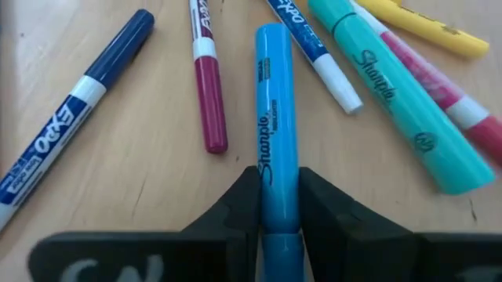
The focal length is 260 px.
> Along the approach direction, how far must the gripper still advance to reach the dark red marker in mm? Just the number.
21
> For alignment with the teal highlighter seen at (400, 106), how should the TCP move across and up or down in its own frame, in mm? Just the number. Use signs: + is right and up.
(56, 31)
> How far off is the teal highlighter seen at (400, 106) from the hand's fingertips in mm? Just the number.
65
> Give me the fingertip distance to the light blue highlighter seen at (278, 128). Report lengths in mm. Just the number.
26
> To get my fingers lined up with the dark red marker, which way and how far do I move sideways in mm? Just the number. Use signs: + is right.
-30
